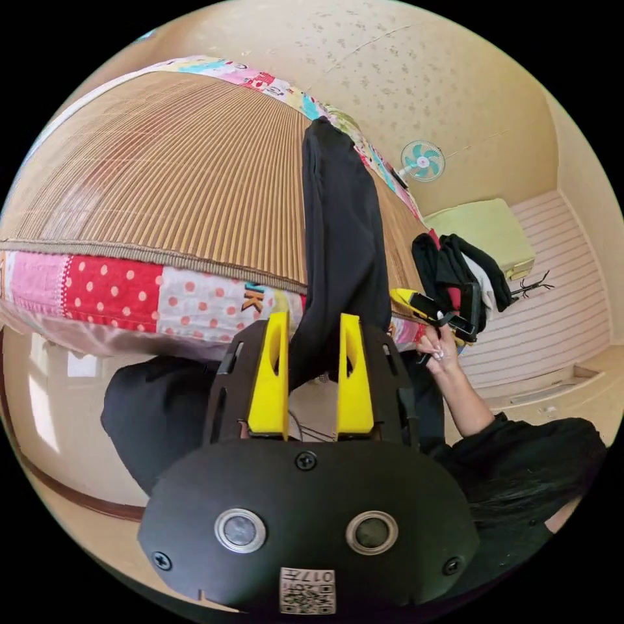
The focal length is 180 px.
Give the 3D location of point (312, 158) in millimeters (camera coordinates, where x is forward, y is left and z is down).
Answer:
(333, 4, -374)

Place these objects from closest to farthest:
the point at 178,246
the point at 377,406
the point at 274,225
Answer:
the point at 377,406
the point at 178,246
the point at 274,225

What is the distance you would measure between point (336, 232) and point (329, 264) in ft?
0.244

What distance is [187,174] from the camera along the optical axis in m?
0.162

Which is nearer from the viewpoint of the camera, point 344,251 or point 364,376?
point 364,376

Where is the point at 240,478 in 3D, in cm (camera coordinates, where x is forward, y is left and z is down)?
(3.9, 2.2, 4.7)

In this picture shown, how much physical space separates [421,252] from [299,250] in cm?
63.3

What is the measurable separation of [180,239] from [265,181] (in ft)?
0.605

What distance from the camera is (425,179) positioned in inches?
41.40

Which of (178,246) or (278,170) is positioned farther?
(278,170)

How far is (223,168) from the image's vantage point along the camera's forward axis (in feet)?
0.659

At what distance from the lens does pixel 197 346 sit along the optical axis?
0.640 ft

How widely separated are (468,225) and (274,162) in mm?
2174

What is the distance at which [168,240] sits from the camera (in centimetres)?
14.0

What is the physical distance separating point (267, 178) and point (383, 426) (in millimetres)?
354

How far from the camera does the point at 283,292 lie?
0.222 metres

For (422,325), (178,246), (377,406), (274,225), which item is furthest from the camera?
(422,325)

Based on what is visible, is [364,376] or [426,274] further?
[426,274]

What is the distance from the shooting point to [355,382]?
0.078 metres

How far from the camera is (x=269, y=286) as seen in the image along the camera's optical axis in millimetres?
209

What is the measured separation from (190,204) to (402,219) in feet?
2.907

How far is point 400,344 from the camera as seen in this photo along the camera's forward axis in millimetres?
457

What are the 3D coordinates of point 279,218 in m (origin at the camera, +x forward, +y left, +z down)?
(0.243, 0.051, -0.147)
